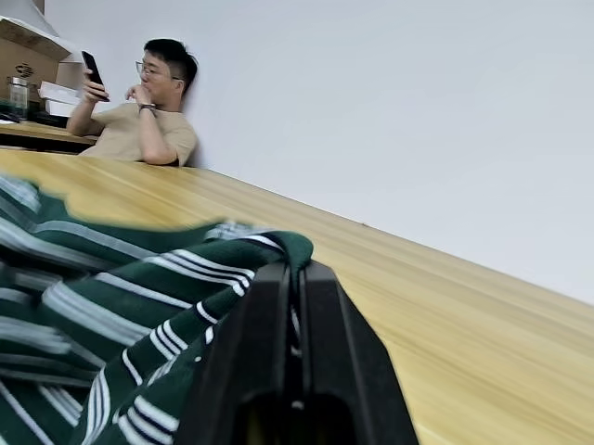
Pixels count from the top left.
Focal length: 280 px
the spot at <308, 75> or the spot at <106, 337> nearer to camera
spot at <106, 337>

What's the camera's distance to the spot at <294, 98>, in centimetres? Roughly is fine. Number only.
84

am i right that the spot at <235, 282> is further from camera than the spot at <55, 367>
Reply YES or NO.
NO

